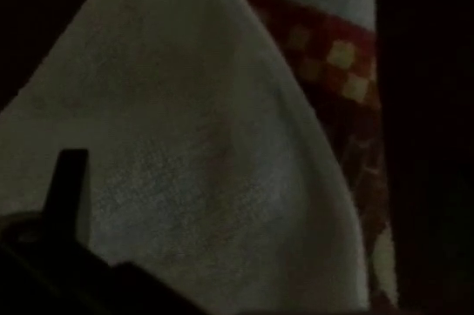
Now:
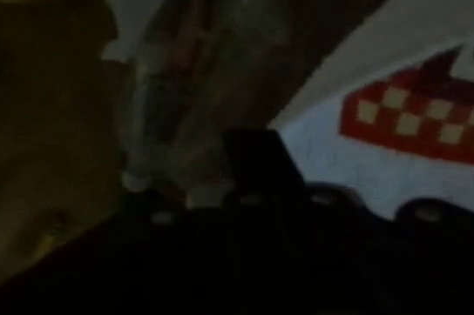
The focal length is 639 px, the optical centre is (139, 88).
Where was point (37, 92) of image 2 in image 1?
out of view
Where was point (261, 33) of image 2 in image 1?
out of view
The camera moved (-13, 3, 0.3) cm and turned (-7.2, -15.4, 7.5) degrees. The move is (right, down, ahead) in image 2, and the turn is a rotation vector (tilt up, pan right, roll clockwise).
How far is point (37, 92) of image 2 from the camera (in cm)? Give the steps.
Same point in image 1: out of view, so can't triangulate
Estimated depth: about 37.3 cm
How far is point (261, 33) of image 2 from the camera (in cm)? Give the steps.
Same point in image 1: out of view, so can't triangulate
Estimated depth: about 25.5 cm
